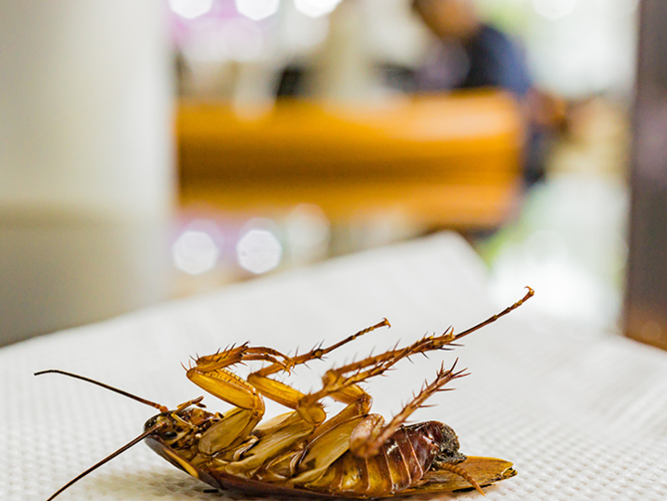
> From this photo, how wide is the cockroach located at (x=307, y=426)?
1.5cm
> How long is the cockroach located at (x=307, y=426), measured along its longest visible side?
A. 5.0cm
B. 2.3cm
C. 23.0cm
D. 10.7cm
A. 5.0cm
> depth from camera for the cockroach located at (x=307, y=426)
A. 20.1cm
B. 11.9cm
B. 11.9cm
